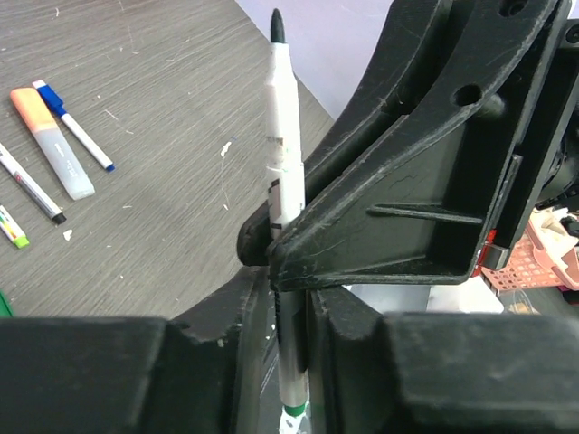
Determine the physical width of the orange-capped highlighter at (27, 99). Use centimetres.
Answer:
2.2
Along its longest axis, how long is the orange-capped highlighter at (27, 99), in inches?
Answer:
4.6
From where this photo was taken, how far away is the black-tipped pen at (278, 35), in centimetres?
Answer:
7.7
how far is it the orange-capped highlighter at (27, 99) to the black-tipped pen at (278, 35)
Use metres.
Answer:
0.363
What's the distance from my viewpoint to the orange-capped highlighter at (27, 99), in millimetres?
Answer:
334
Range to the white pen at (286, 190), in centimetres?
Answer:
9.2
